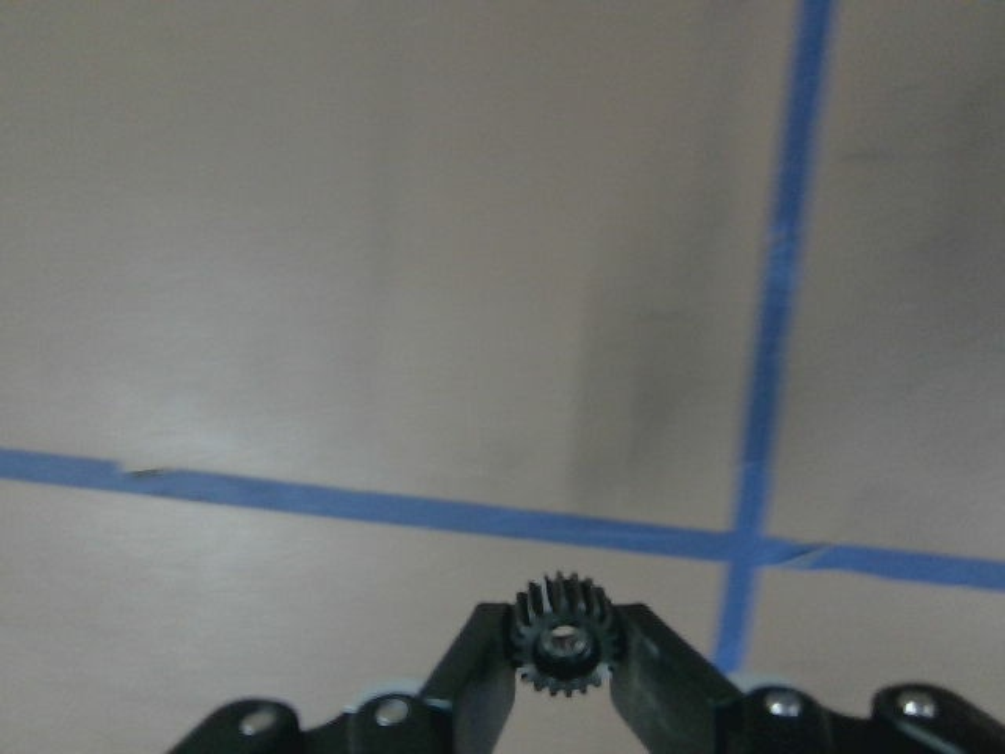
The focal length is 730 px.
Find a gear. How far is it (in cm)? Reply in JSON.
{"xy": [562, 632], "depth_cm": 14.3}
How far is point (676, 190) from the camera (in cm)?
20.6
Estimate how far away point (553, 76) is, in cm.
20.1
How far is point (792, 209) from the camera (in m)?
0.206
